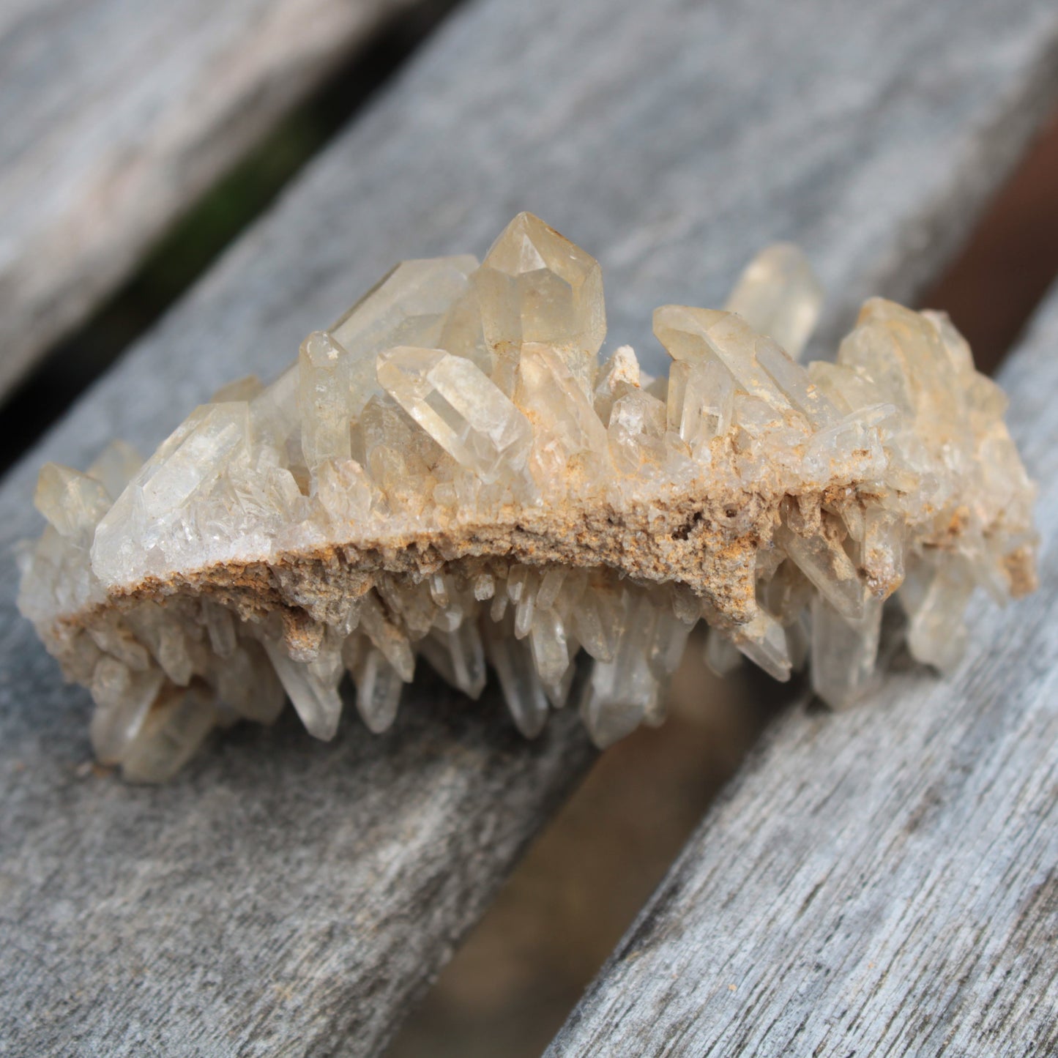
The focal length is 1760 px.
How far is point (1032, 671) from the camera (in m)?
0.21
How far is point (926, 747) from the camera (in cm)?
20.1
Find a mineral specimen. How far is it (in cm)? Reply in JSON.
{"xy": [531, 510], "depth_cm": 17.1}
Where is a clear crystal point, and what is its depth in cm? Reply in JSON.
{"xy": [541, 290], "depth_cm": 17.2}
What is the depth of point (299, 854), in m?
0.20
